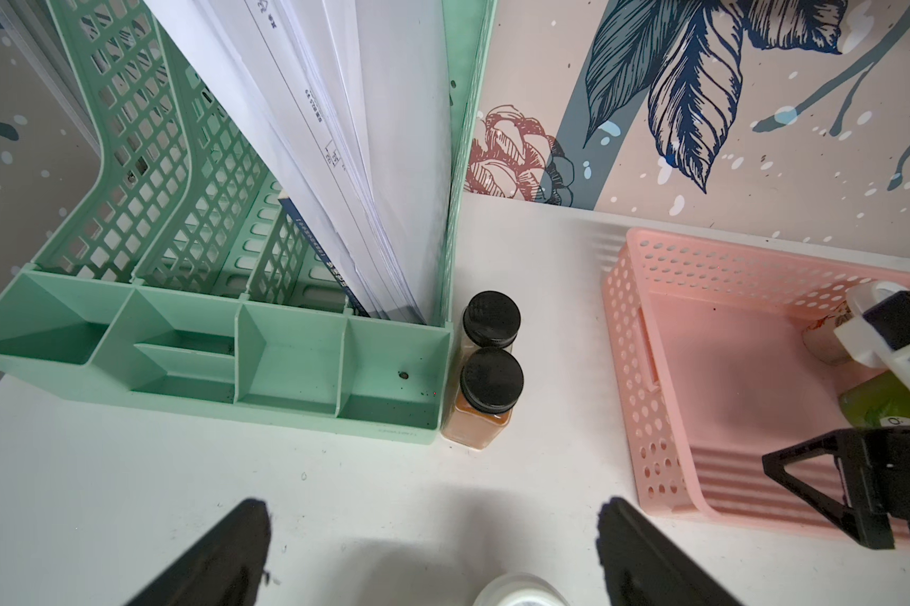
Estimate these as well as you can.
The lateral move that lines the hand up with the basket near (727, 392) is 30.9 centimeters right.
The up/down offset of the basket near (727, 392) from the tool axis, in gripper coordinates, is 15.4 centimeters down.
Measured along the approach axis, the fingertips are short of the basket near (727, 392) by 23.4 centimeters.
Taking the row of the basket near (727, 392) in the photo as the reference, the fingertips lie below it.
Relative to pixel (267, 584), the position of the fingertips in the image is higher.
